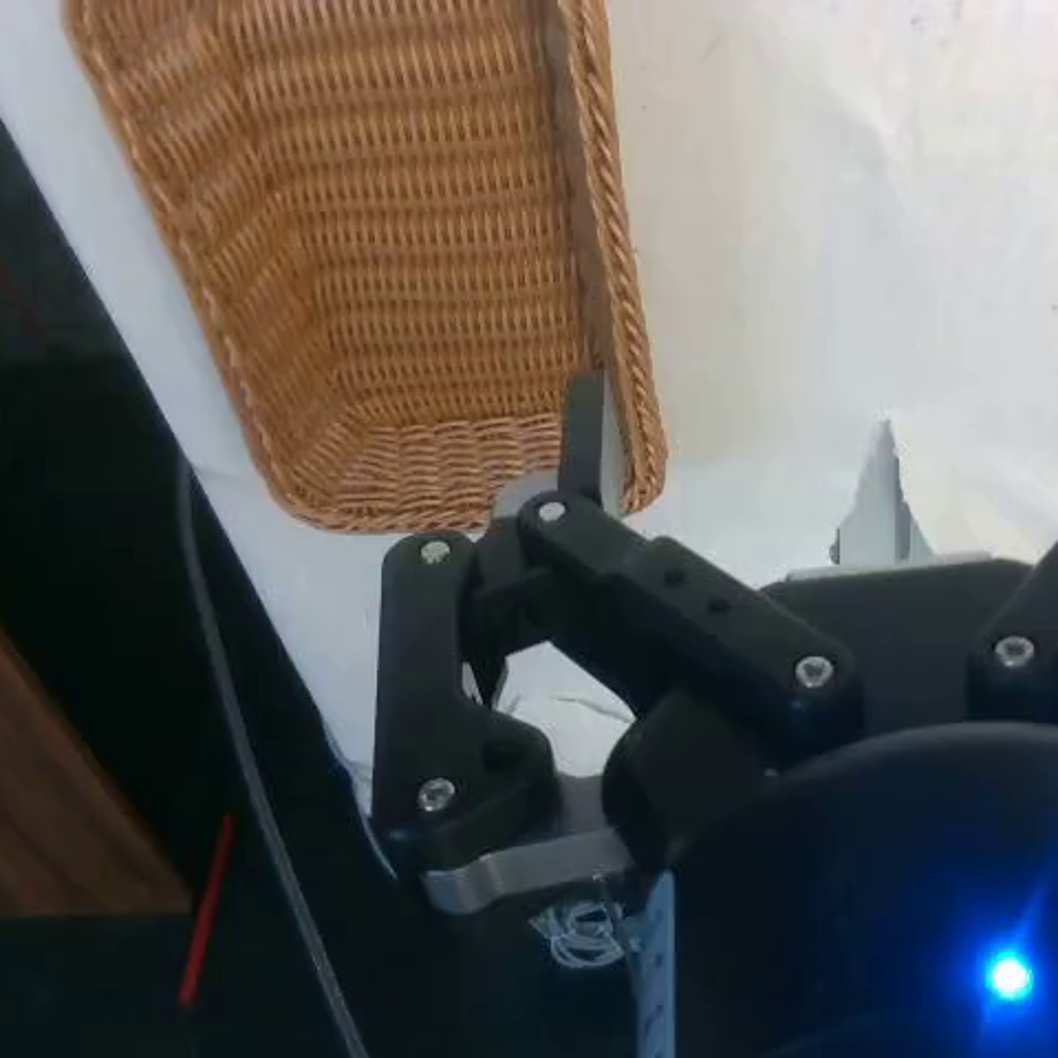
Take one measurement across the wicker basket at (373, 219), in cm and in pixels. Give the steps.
Actual size: about 18.7 cm
Edge pixels: (180, 279), (623, 217)
Size in the image = sqrt((623 - 180)^2 + (279 - 217)^2) = 447 px
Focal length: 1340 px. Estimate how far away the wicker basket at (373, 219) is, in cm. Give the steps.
Distance = focal length * actual size / size in the image = 1340 * 18.7 / 447 = 56.1 cm
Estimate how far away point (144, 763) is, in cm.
132.3
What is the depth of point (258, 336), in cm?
59.6
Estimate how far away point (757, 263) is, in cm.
62.2
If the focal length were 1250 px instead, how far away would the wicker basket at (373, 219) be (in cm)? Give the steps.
Distance = focal length * actual size / size in the image = 1250 * 18.7 / 447 = 52.3 cm
